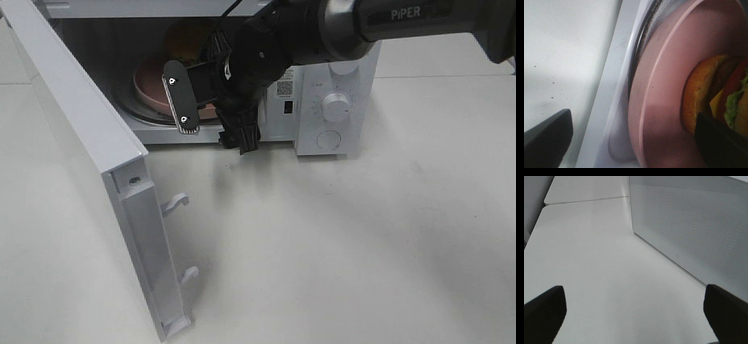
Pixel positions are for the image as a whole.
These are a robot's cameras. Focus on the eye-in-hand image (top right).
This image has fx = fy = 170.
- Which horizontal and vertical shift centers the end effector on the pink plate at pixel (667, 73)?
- 3.4 centimetres right and 1.0 centimetres up, roughly.
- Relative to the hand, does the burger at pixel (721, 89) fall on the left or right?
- The burger at pixel (721, 89)? right.
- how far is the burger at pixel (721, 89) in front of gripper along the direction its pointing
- 5.5 centimetres more.
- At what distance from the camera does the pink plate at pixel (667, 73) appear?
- It's about 18.5 centimetres away.
